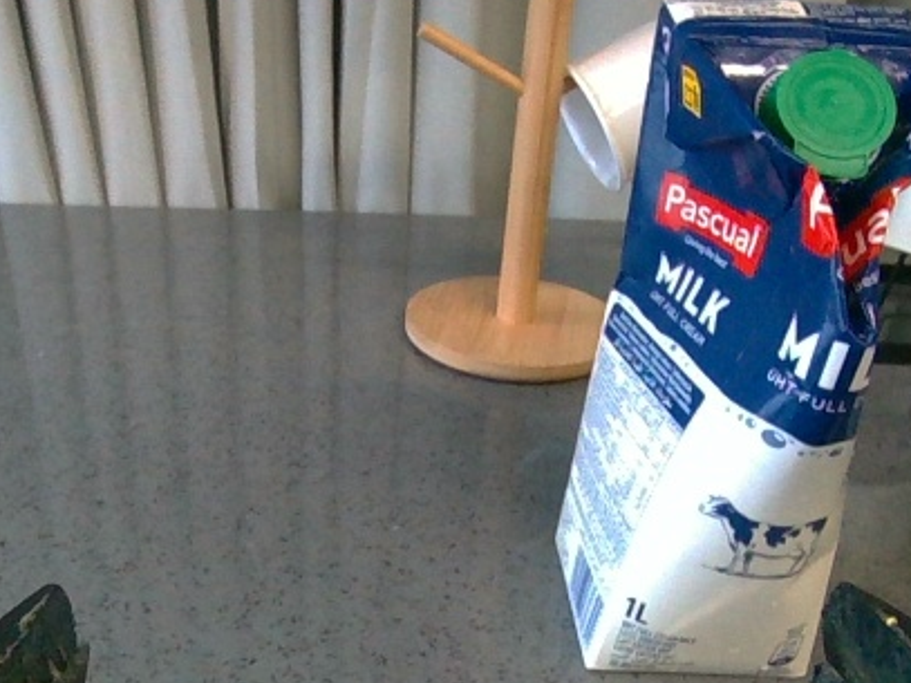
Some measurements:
How wide does the green cap at (829, 106) measure?
Answer: Around 2.8 cm.
Estimate depth: the green cap at (829, 106).
Answer: Around 21.7 cm.
What's the depth to the carton at (699, 525)?
Answer: Around 25.1 cm.
